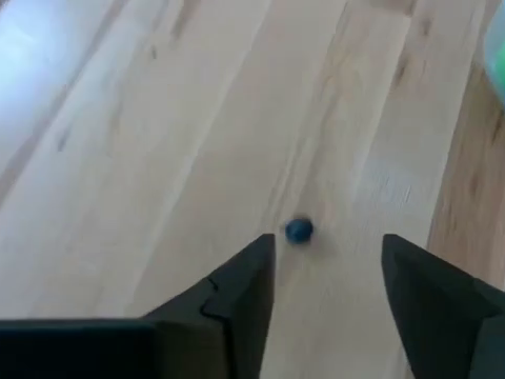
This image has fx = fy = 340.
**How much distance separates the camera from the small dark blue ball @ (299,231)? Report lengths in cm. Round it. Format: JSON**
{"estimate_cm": 17}

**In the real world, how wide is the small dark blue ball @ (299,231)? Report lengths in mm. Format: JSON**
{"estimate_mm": 15}

